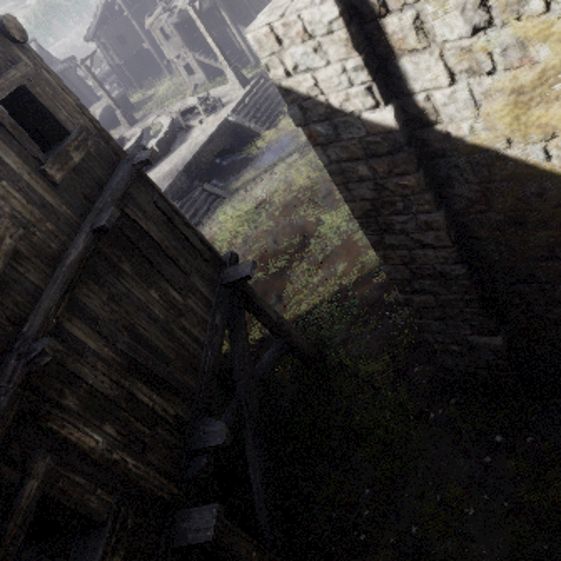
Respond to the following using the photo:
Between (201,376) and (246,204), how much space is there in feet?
43.9

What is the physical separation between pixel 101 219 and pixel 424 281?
4814mm

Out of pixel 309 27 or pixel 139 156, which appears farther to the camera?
pixel 139 156

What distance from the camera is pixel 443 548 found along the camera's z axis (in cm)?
836

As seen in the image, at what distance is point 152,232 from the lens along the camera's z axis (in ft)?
28.4

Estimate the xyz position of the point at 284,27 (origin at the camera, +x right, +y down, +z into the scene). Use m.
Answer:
(0.05, -2.82, 5.74)

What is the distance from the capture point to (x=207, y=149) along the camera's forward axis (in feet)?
78.7

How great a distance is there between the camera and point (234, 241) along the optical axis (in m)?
19.2

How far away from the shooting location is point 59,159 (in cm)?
731

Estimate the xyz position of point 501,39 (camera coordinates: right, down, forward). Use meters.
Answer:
(2.18, -2.38, 5.05)

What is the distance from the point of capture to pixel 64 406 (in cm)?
616

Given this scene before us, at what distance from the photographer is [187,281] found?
9.20 meters

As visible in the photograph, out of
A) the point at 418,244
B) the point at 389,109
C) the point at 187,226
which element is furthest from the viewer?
the point at 187,226

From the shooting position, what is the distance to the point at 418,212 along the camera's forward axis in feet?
23.1

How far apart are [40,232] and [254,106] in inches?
815

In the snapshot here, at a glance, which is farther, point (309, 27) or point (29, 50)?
point (29, 50)

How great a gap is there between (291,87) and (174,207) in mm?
3928

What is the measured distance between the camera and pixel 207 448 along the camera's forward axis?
295 inches

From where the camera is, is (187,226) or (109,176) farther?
(187,226)

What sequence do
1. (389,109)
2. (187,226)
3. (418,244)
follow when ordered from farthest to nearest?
(187,226)
(418,244)
(389,109)

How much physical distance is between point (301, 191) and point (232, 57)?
20.7 meters

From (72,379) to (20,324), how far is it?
0.87 metres

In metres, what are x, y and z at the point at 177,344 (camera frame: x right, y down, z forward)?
(-1.56, 0.95, 8.30)
